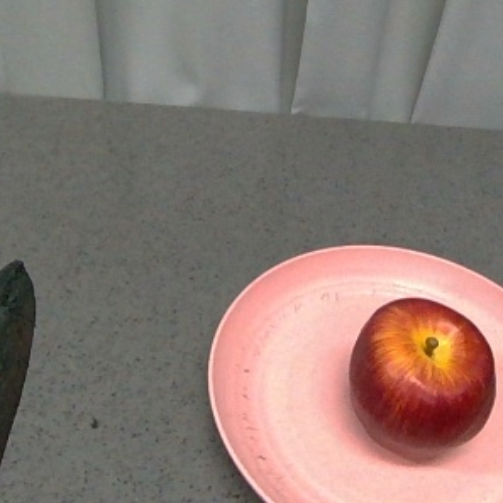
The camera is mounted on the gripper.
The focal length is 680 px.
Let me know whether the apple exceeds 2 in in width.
yes
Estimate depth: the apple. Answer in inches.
I'd estimate 13.7 in.
